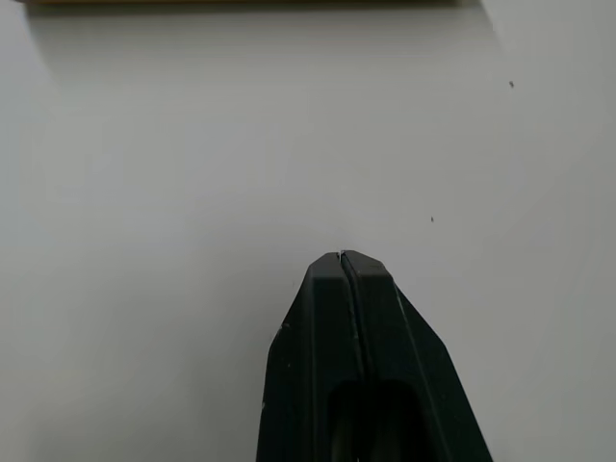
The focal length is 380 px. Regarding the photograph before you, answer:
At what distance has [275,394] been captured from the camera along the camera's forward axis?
59 mm

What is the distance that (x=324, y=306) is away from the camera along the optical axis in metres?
0.07

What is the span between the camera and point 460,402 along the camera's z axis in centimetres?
5.9

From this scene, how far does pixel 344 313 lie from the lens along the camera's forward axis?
0.07 metres

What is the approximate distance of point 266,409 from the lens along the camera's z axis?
5.8 cm

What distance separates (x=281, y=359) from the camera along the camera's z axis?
0.209 feet

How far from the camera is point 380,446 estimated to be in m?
0.06
